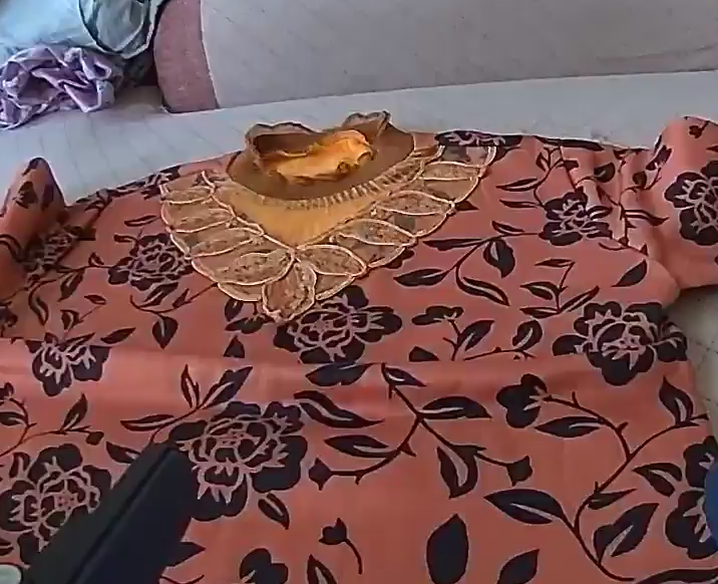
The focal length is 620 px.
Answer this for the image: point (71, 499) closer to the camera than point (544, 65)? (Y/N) Y
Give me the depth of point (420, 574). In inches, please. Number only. 9.3
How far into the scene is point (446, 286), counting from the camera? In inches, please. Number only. 15.2
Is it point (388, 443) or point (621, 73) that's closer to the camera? point (388, 443)
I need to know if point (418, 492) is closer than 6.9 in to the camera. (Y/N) N
